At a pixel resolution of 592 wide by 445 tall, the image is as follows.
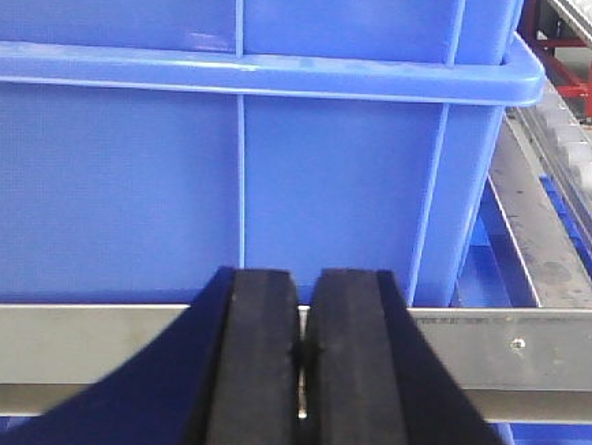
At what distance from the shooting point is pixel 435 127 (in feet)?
1.13

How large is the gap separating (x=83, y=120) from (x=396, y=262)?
192mm

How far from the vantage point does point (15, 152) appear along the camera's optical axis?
1.130ft

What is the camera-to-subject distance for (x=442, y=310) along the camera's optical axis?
398 mm

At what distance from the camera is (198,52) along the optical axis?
32.1 centimetres

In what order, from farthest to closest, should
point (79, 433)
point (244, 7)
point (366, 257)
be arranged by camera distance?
1. point (366, 257)
2. point (244, 7)
3. point (79, 433)

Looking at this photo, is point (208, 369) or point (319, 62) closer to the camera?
point (208, 369)

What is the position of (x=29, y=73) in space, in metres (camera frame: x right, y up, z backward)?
(-0.124, 0.070, -0.310)

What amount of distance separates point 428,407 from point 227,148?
10.85 inches

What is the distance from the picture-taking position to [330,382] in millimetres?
89

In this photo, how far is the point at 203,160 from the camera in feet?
1.15

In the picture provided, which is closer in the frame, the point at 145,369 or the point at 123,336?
the point at 145,369

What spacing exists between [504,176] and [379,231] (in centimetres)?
15.8

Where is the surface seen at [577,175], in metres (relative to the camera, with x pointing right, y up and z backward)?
(0.230, 0.039, -0.552)

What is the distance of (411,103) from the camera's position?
13.20 inches

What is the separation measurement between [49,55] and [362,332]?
0.854 ft

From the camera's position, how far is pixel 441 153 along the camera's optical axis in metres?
0.35

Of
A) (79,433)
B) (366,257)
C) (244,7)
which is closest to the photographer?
(79,433)

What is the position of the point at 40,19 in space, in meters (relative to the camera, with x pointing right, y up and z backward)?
(-0.120, 0.095, -0.310)

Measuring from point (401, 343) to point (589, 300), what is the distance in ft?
1.19

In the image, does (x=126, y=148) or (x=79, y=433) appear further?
(x=126, y=148)

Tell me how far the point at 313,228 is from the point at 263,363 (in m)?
0.29

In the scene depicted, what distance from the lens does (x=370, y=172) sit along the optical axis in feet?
1.19
